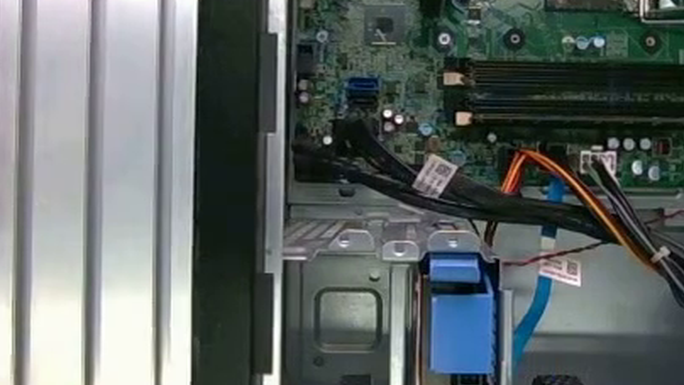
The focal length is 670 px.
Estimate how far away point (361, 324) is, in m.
0.38
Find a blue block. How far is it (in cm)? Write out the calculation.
Location: (463, 316)
Edges: (463, 294), (463, 373)
Size in the image = 373 - 294 = 79 px
Actual size: about 2.7 cm
Depth = focal length * actual size / size in the image = 670 * 2.7 / 79 = 22.9 cm
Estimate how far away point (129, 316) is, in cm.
38.1
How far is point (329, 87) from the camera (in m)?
0.37
